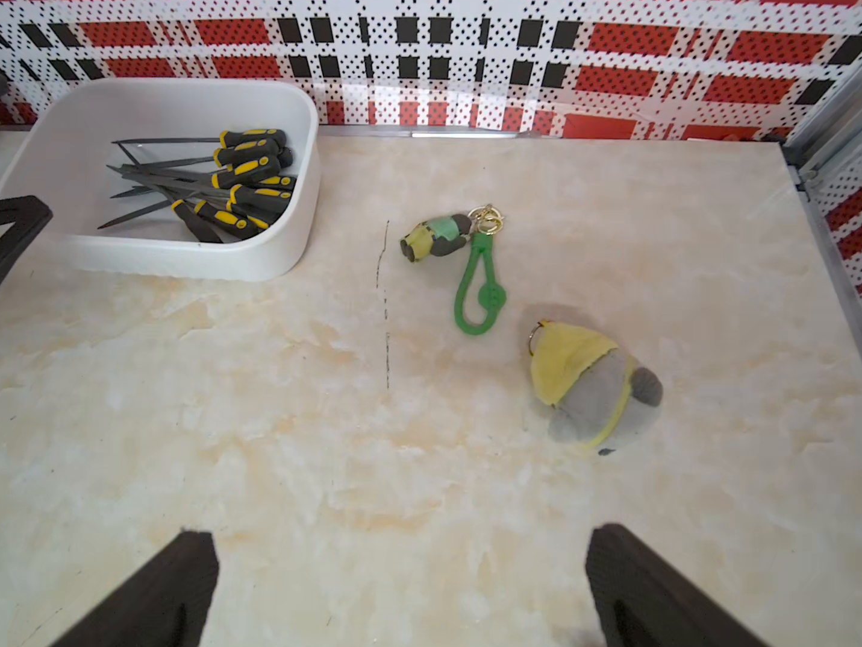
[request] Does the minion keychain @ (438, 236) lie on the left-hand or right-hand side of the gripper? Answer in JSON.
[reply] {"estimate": "right"}
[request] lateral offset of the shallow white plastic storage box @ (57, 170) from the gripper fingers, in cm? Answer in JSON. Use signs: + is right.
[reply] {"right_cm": -30.9}
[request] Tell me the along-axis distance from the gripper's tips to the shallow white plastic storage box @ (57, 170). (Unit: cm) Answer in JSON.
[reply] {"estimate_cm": 31.9}
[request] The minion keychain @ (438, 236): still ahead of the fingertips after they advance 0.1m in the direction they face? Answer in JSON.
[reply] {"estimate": true}
